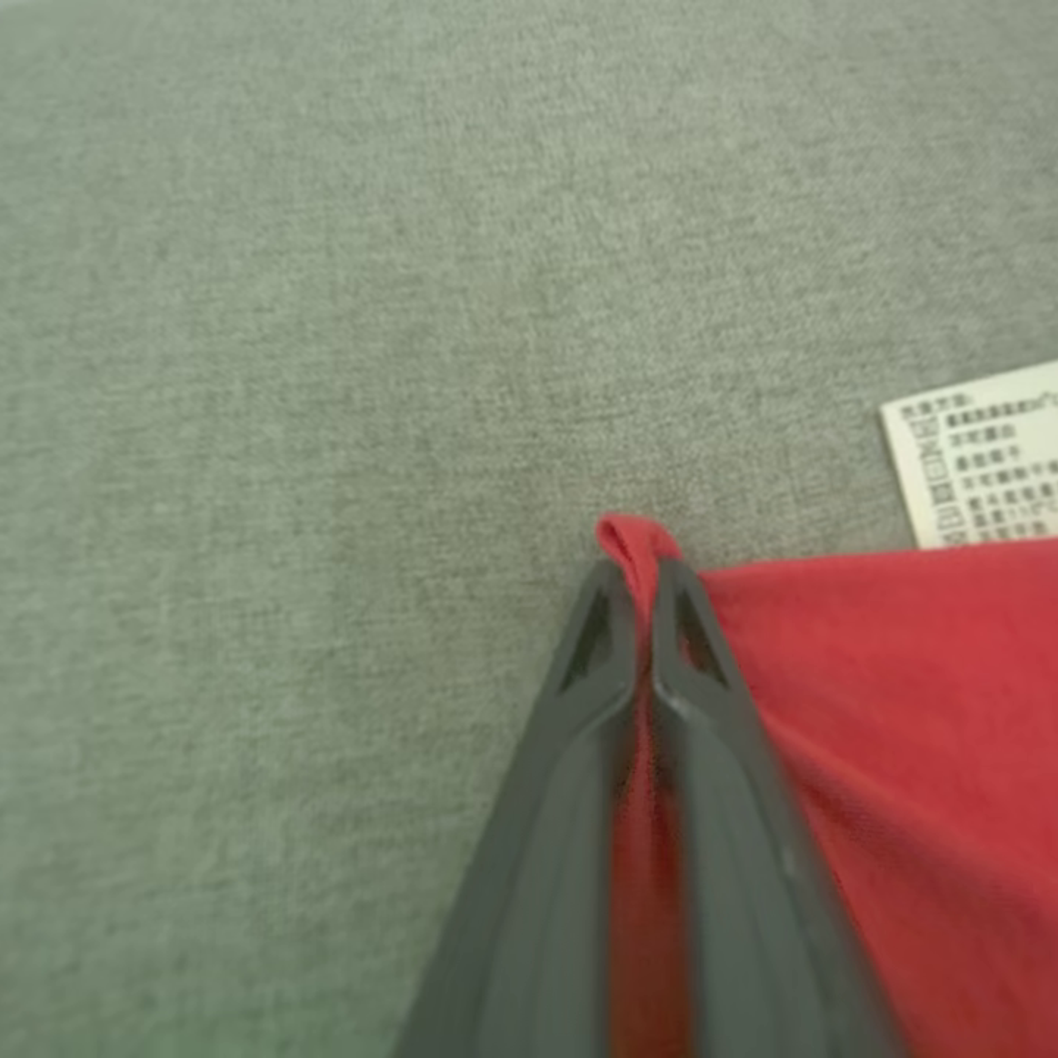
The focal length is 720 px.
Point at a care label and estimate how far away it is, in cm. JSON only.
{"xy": [1004, 453], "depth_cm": 9.8}
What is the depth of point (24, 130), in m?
0.12
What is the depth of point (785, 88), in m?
0.12
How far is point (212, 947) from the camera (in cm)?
7.3
